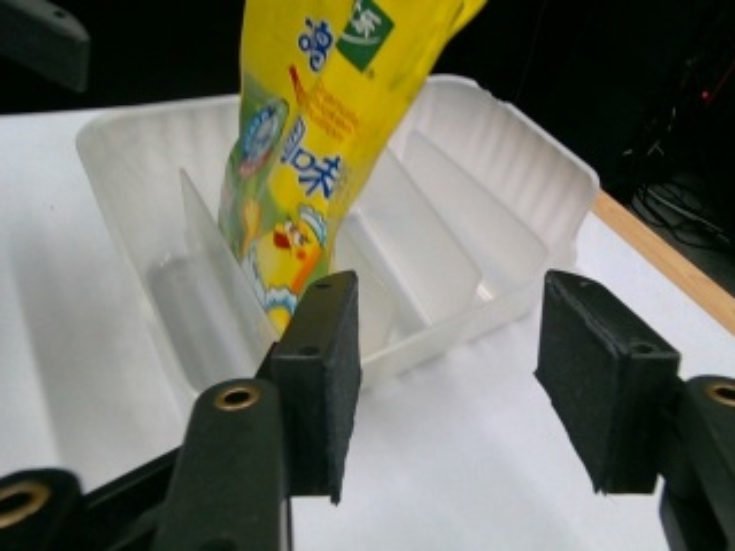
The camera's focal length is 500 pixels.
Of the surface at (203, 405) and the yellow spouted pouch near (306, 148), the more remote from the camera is the yellow spouted pouch near (306, 148).
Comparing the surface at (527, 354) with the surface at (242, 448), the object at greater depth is the surface at (527, 354).
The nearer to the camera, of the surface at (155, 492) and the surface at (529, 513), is the surface at (155, 492).
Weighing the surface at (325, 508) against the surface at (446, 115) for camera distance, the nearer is the surface at (325, 508).
